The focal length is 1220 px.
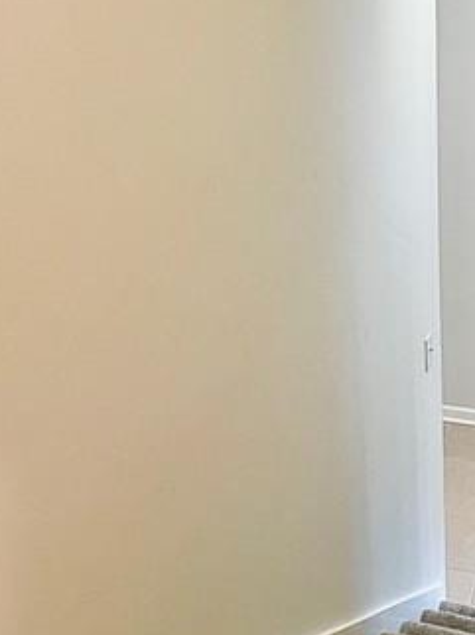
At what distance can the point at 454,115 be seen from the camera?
18.0ft

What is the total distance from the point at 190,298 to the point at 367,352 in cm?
139

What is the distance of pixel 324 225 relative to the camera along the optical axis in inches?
115

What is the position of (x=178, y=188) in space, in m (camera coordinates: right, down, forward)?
(-0.10, -0.22, 2.05)

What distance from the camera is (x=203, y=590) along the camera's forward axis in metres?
2.39

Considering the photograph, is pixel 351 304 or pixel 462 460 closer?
pixel 351 304

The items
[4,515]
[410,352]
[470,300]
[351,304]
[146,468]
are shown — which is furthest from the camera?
[470,300]

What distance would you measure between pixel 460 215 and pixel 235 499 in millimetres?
3418

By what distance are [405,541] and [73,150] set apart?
2751 mm

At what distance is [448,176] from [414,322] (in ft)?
5.72

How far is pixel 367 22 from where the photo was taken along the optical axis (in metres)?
3.16

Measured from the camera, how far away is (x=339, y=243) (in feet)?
10.1

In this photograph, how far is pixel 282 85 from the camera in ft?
8.30

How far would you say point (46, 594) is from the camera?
5.91ft

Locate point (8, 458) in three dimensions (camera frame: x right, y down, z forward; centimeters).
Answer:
(-30, 19, 165)

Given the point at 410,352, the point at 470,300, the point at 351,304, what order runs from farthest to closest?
the point at 470,300 → the point at 410,352 → the point at 351,304

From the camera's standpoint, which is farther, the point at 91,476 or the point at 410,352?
the point at 410,352

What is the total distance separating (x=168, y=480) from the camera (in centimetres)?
216

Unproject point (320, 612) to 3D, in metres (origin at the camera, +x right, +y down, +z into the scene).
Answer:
(0.22, 0.78, 3.23)

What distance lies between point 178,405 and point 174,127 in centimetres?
49

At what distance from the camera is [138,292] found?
6.42ft

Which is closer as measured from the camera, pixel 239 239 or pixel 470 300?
pixel 239 239

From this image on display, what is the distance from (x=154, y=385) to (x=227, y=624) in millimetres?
719
